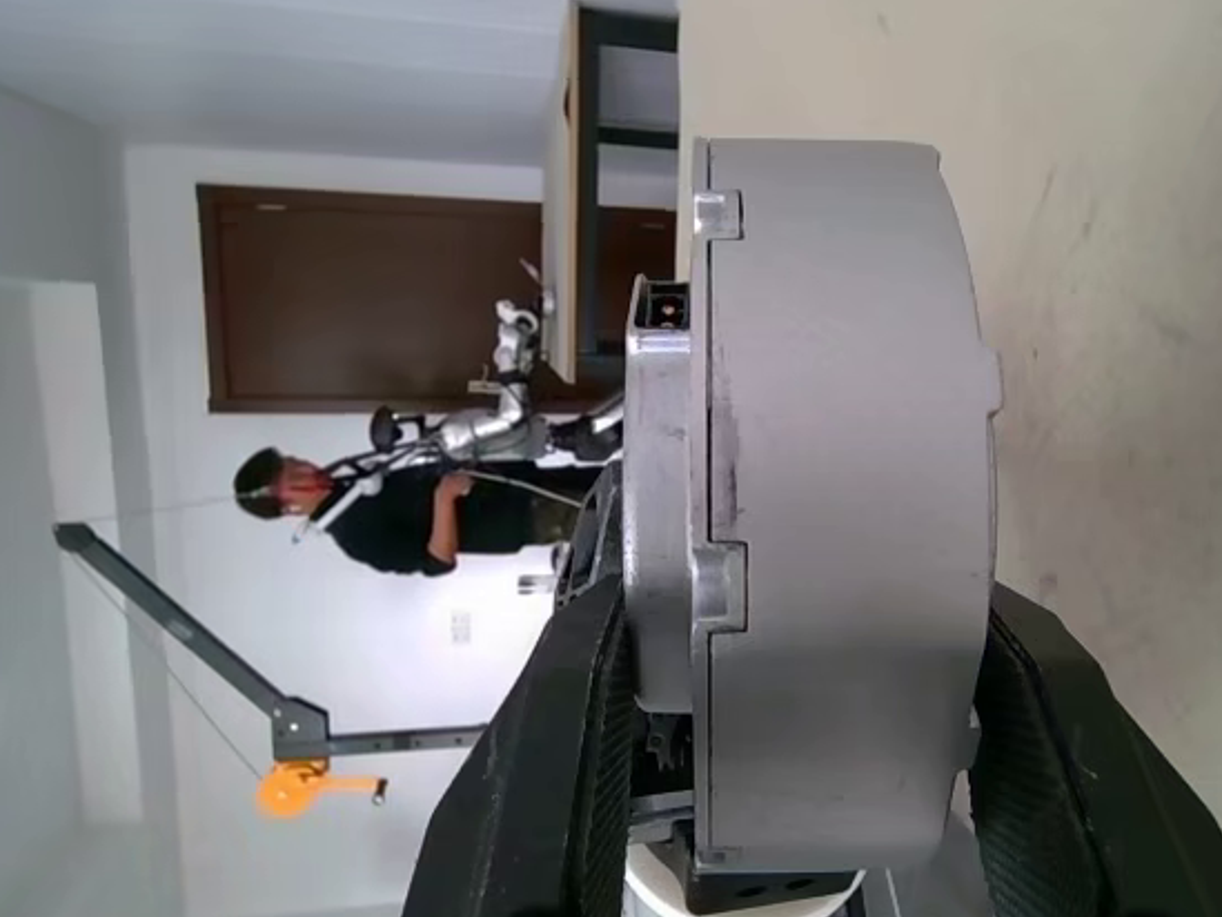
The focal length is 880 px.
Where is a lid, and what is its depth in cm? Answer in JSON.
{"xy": [659, 495], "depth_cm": 8.5}
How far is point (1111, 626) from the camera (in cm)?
20.1
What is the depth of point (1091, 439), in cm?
20.6
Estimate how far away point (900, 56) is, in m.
0.286
